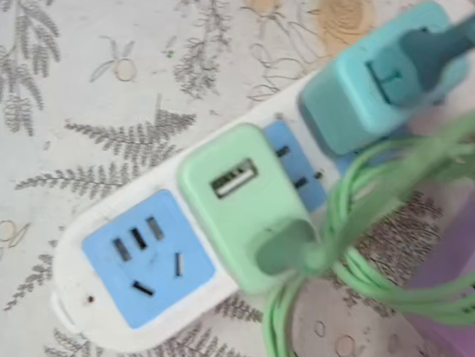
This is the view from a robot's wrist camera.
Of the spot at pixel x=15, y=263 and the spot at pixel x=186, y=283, the spot at pixel x=15, y=263 is lower.
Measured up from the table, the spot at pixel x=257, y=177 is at 75 mm.
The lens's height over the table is 193 mm.
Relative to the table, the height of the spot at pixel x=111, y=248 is 30 mm.
